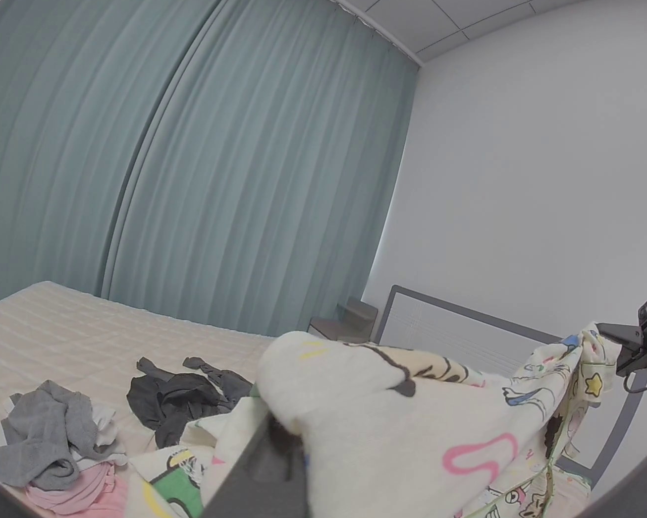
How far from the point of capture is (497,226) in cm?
120.6

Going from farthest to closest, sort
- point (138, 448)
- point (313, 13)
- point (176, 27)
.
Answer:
point (313, 13) > point (176, 27) > point (138, 448)

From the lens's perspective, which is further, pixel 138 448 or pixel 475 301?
pixel 475 301

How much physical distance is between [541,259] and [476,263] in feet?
1.124

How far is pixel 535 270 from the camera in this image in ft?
3.219

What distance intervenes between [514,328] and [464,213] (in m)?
0.710

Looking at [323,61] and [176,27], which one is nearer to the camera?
[176,27]

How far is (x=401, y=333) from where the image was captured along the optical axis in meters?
1.559

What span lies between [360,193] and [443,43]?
1.556 m

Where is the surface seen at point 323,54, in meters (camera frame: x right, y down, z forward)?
(0.019, -1.472, 1.534)

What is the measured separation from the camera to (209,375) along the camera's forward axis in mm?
756

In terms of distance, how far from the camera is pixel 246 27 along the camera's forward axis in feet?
4.055

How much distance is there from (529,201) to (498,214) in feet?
0.597

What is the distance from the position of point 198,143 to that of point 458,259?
1.606 meters

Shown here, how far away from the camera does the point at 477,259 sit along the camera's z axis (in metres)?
1.267

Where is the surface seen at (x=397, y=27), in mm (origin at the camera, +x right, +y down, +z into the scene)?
(656, -1946, 1649)

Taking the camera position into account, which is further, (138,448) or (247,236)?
(247,236)

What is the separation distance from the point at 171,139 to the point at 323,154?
3.145ft

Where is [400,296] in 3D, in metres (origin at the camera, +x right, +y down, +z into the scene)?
(0.510, 0.247, 1.661)

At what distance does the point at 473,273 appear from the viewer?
1265 millimetres

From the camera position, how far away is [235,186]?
1394mm

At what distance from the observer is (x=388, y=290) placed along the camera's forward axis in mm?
1791

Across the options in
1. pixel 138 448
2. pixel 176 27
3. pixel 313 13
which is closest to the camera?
pixel 138 448
